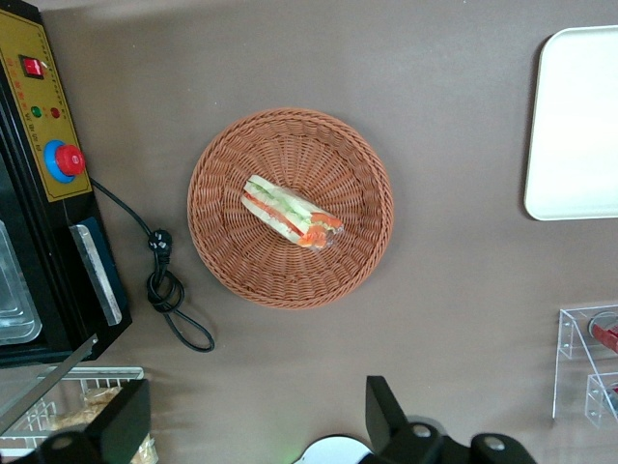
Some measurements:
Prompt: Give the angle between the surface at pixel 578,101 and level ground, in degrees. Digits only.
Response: 1

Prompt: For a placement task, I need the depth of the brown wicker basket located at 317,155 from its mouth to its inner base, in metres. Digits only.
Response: 0.041

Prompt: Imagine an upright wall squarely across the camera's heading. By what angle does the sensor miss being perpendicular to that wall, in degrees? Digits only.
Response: 15

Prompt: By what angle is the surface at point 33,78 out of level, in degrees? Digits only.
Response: 85

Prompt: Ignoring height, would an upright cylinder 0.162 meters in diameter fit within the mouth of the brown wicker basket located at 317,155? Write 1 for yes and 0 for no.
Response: 1

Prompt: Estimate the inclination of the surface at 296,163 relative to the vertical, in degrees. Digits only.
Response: 86

